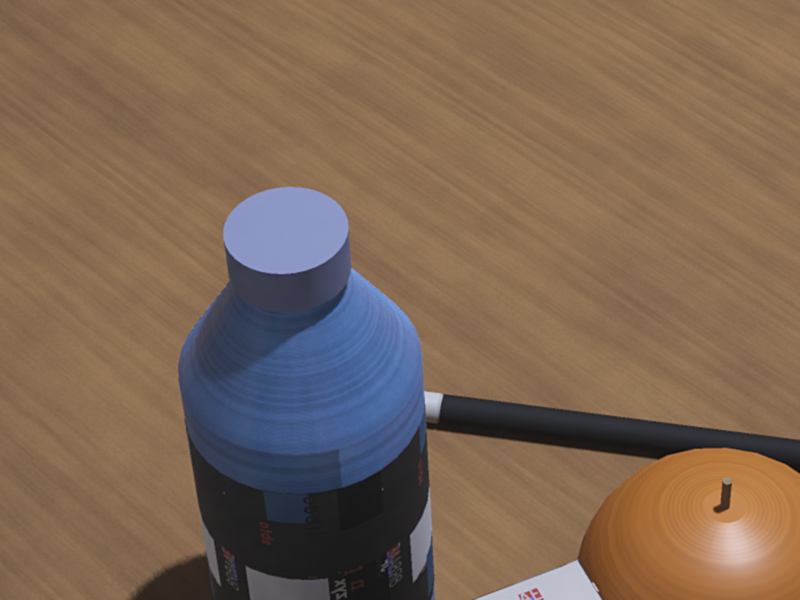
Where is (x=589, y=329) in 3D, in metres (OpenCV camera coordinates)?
(0.060, 0.009, 0.739)

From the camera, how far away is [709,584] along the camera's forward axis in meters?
0.58

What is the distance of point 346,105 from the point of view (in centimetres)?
82.0

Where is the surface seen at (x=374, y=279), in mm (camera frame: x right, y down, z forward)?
(-8, -7, 759)

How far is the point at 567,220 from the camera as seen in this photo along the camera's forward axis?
2.541 ft

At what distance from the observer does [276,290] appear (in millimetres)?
551

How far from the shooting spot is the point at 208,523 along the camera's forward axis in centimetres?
61.2

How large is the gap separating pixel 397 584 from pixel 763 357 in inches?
6.58

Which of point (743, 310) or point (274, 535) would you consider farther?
point (743, 310)

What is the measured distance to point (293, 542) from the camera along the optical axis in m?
0.59

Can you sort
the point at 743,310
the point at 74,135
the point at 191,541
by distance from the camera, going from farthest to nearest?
1. the point at 74,135
2. the point at 743,310
3. the point at 191,541

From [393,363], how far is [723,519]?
0.310 feet

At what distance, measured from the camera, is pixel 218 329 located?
22.54 inches

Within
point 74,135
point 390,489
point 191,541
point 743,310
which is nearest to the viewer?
point 390,489

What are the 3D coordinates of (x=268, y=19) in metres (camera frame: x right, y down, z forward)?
(-0.048, -0.103, 0.856)

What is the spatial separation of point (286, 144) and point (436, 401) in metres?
0.14

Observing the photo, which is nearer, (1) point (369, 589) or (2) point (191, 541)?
(1) point (369, 589)

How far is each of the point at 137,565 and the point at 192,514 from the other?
24mm

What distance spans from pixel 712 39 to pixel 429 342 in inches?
7.03

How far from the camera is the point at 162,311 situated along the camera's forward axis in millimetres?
753

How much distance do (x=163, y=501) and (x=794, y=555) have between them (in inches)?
7.93

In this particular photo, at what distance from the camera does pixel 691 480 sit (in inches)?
23.80
